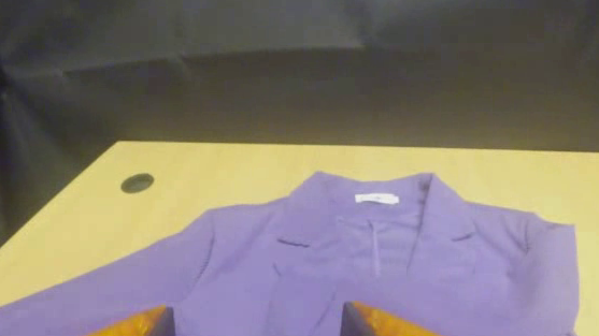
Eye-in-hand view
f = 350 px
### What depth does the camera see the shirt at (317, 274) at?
About 12.5in.

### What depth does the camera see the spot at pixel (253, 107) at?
About 21.0in.

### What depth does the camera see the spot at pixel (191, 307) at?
About 11.0in.

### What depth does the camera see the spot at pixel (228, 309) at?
About 11.0in.

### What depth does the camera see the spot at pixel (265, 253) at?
About 13.7in.

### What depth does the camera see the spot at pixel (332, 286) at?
About 11.8in.

